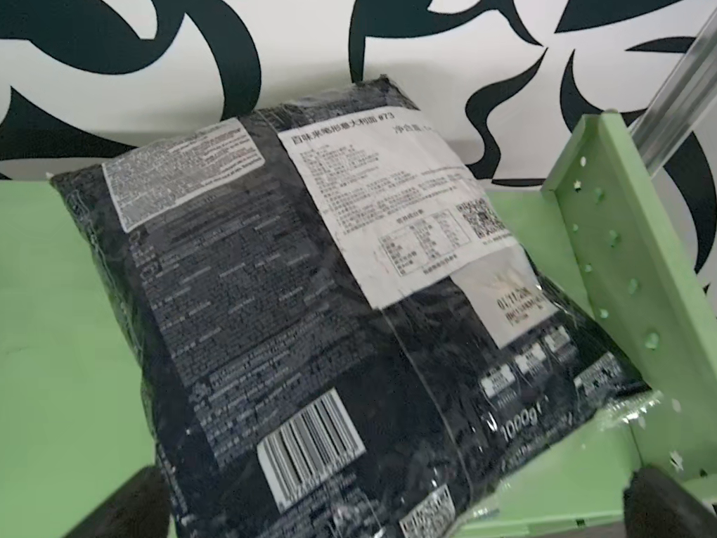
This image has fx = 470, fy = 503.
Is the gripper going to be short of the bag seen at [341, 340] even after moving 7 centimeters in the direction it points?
yep
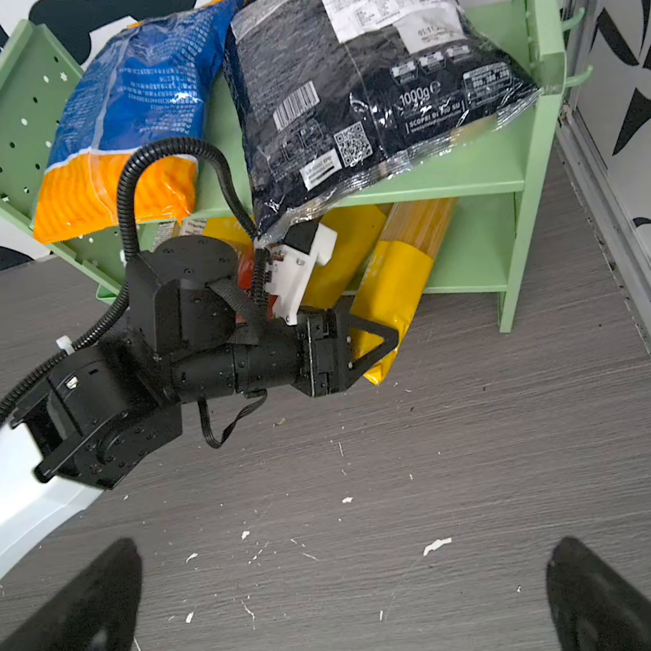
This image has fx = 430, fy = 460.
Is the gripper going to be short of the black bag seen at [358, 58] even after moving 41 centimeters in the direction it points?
nope
